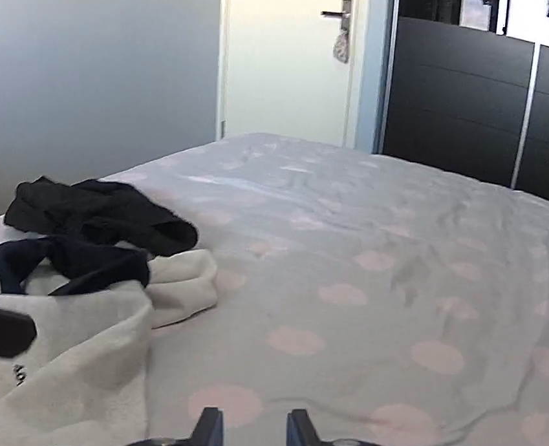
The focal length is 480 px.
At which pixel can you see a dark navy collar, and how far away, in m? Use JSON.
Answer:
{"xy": [109, 269], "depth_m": 0.492}

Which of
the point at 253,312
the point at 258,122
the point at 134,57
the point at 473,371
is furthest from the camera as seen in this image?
the point at 258,122

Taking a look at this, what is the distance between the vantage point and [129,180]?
3.831 ft

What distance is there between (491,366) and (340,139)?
2033 millimetres

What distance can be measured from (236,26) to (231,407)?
2.48m

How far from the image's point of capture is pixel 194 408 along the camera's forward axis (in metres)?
0.45

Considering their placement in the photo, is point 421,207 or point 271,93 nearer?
point 421,207

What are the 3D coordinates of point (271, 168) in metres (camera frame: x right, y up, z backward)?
(-0.006, 0.146, -1.303)

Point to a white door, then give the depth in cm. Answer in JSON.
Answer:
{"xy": [298, 6], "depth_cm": 237.5}

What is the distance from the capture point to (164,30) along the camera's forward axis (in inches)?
86.97

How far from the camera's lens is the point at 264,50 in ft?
8.32

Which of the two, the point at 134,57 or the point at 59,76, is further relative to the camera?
the point at 134,57

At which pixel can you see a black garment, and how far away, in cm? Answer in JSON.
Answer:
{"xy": [97, 212], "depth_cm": 74.1}

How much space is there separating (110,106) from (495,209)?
5.310ft

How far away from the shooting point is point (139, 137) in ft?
7.38

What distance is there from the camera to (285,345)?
0.57 m

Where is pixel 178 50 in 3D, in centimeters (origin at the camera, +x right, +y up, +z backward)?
(-46.9, 88.0, -232.5)

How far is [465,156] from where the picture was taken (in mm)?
2261

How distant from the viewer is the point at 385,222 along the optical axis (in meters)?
0.99

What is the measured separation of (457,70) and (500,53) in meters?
0.23
